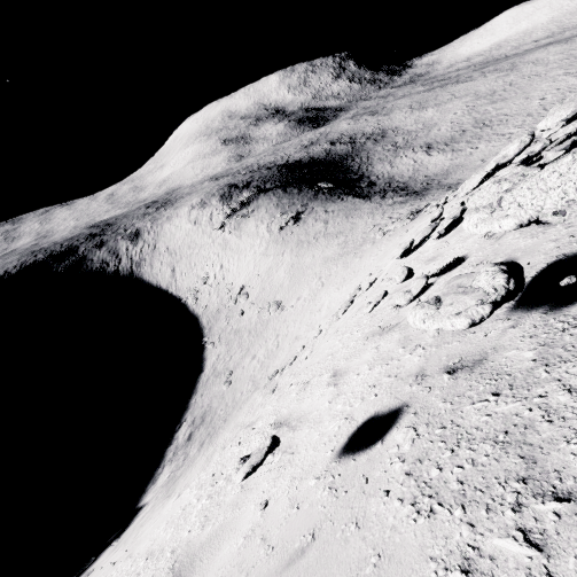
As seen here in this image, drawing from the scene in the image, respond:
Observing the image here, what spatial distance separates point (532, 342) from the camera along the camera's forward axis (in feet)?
8.83

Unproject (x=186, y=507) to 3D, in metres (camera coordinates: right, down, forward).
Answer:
(-1.40, 3.03, 5.11)

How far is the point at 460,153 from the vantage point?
58.3m

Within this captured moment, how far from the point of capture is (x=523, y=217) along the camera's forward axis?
3833mm

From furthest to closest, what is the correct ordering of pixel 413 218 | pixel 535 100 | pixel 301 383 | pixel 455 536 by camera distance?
pixel 535 100 > pixel 413 218 > pixel 301 383 > pixel 455 536

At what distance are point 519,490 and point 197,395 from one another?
40.0 m

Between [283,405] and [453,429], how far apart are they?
13.4ft

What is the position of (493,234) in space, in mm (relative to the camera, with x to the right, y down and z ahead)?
(3650, -953, 6299)

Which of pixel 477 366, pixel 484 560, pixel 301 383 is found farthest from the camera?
pixel 301 383

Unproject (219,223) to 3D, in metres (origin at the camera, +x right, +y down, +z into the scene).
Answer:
(-11.74, -11.25, 64.86)

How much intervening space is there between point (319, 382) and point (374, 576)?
407 cm

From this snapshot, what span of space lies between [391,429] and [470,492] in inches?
45.8

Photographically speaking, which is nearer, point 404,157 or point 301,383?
point 301,383

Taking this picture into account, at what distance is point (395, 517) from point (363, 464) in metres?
0.77

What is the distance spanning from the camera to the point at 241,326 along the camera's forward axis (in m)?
47.2

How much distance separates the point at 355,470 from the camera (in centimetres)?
291

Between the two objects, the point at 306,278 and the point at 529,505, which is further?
the point at 306,278

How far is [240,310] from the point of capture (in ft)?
166

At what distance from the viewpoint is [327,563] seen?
2217 millimetres

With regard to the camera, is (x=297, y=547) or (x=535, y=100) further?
(x=535, y=100)

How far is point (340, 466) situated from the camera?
10.3ft

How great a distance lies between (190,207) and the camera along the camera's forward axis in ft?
237

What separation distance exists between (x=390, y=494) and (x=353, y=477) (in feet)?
1.72
